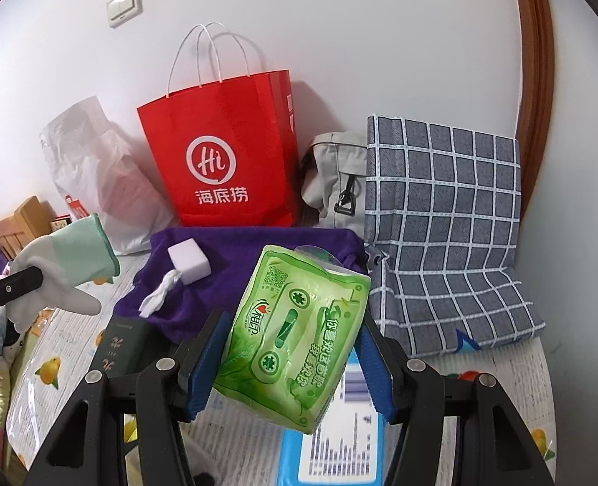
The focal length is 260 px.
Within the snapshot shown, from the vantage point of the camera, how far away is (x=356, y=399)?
7.59 inches

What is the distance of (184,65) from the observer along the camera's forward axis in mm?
364

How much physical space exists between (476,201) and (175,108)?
1.518 feet

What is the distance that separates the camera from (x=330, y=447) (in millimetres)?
162

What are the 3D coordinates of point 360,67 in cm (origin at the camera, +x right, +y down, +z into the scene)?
(10.8, -30.3, 35.8)

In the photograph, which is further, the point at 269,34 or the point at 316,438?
the point at 269,34

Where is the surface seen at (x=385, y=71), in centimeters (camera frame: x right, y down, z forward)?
(15.1, -29.8, 35.6)

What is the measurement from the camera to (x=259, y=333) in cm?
9.7

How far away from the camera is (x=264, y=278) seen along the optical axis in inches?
4.35

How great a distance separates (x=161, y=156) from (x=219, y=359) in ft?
1.298

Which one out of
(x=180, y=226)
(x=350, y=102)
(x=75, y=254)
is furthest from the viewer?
(x=180, y=226)

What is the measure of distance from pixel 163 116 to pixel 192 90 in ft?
0.218

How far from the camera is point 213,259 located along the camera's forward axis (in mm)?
419

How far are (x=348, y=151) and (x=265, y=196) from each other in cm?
14.8

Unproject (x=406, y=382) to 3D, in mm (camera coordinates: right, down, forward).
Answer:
(34, 44, 68)

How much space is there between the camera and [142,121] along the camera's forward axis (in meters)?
0.330

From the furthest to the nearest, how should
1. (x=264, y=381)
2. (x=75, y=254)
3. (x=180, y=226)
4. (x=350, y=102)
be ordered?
(x=180, y=226) > (x=350, y=102) > (x=75, y=254) > (x=264, y=381)

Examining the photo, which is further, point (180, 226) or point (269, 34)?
point (180, 226)

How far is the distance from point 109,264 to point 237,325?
0.174 metres

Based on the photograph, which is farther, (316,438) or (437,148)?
(437,148)

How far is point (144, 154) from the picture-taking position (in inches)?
19.06

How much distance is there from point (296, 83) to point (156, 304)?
424 millimetres

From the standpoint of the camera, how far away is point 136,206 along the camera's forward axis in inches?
15.92
